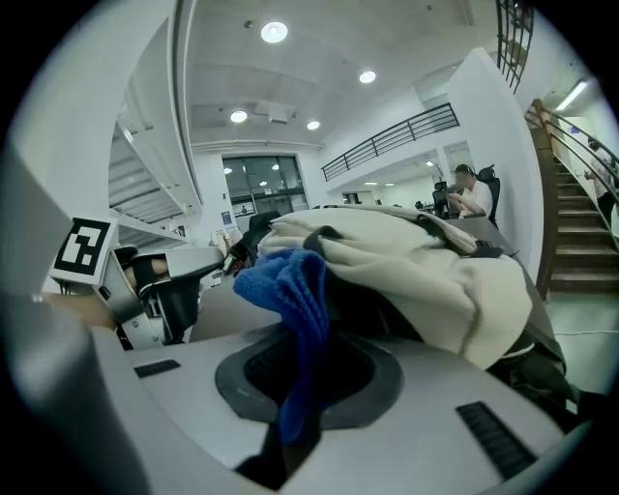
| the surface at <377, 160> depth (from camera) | 4.7 m. |
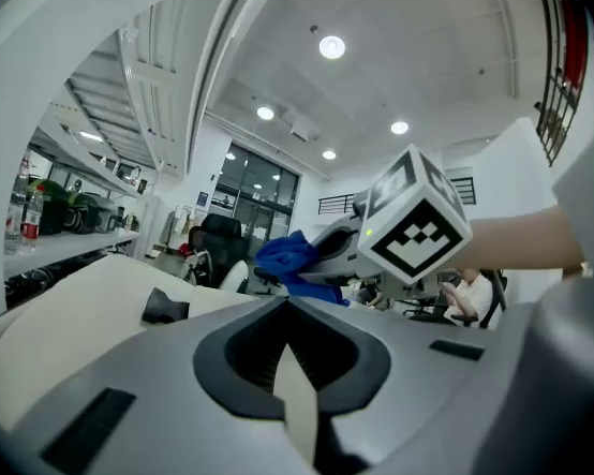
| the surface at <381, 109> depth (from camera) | 3.9 m. |
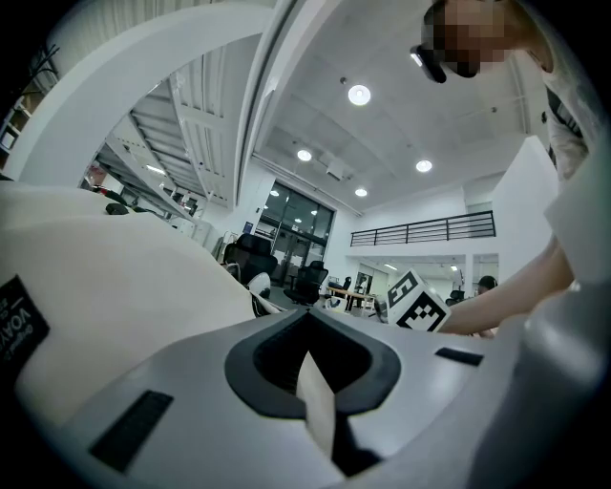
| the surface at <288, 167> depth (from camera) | 5.9 m. |
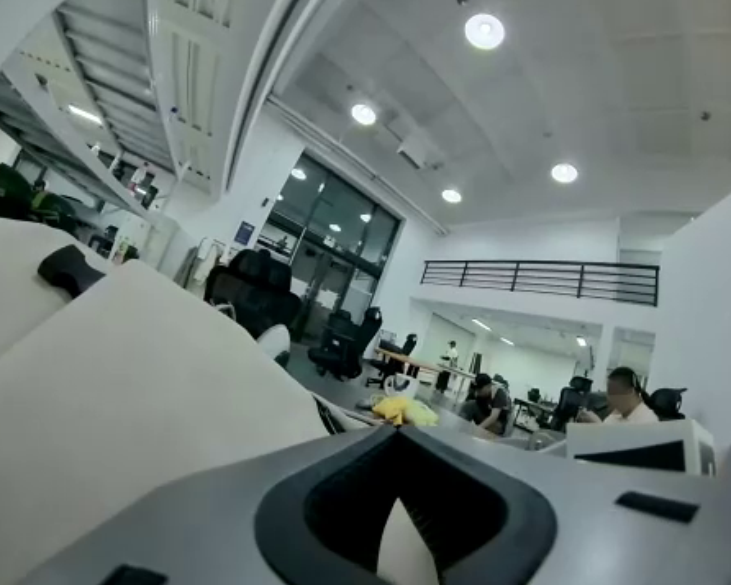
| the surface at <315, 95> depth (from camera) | 5.1 m. |
